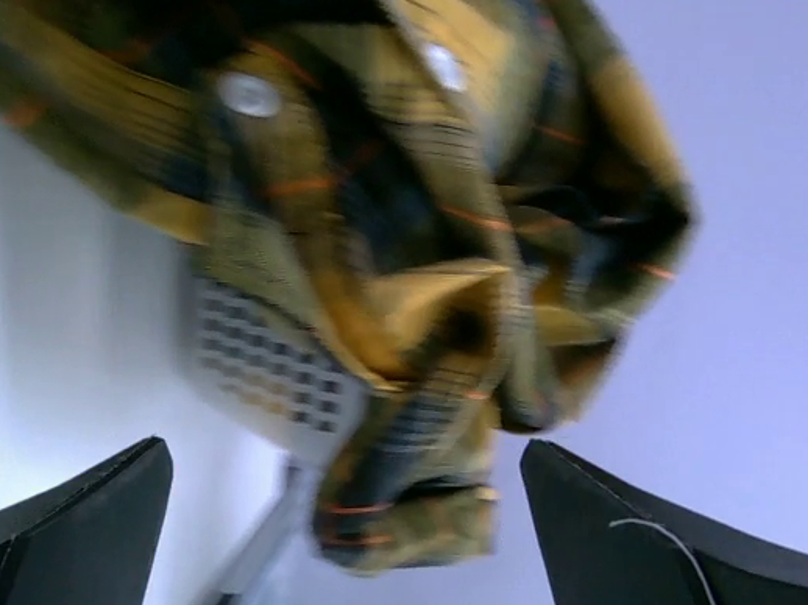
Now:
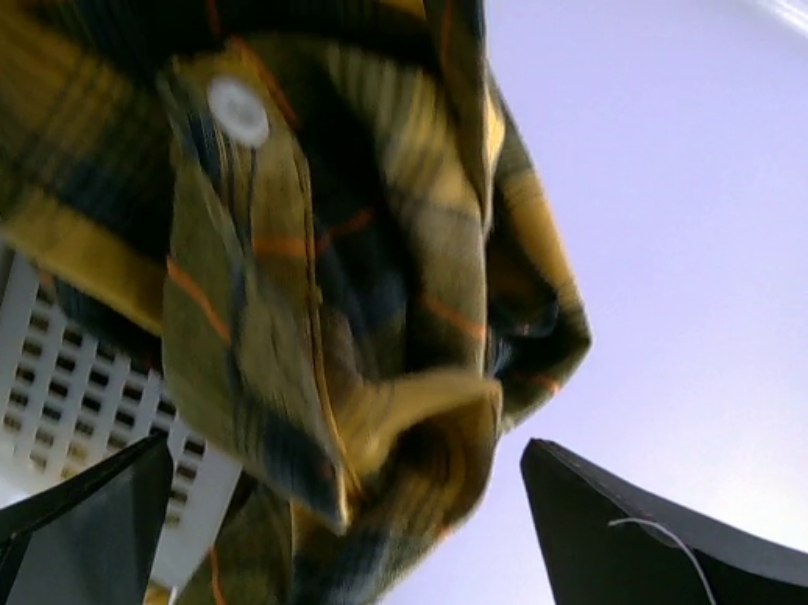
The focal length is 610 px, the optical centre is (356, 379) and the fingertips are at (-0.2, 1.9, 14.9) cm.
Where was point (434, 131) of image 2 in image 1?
[403, 67]
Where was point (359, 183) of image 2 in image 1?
[361, 123]
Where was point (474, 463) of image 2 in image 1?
[494, 336]
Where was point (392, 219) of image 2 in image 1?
[392, 145]
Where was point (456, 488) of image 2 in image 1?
[484, 359]
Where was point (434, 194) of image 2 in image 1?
[416, 117]
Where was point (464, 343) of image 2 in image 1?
[482, 235]
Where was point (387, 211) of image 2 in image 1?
[387, 140]
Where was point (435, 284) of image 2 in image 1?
[440, 189]
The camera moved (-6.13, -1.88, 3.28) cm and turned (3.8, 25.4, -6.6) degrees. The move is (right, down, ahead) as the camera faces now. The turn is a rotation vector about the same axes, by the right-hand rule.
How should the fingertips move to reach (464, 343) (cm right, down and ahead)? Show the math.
Match in image 1: (482, 235)
Lens distortion: small
Corrected for the turn = (482, 235) rotated by (-3.8, -25.4, 6.6) degrees = (221, 277)
Disparity in x = 221 − 464 = -243 px
Pixels from centre = 221 − 356 = -135 px
Depth = (focal length × move right − pixels from centre × move ahead) ÷ disparity = (610 × (-6.13) − (-135) × 3.28) ÷ (-243) = (-3739.3 − (-442.8)) ÷ (-243) = -3296.5 ÷ (-243) = 13.6 cm
Right of the camera = (x − centre x) × depth ÷ focal length = (464 − 356) × 13.6 ÷ 610 = 2.4 cm
Down from the camera = (y − centre y) × depth ÷ focal length = (343 − 379) × 13.6 ÷ 610 = -0.8 cm
Offset = (right, down, depth) − fingertips = (2.4, -0.8, 13.6) − (-0.2, 1.9, 14.9) = (2.6, -2.7, -1.3) cm
If I closed now, would that point be between the fingertips? no
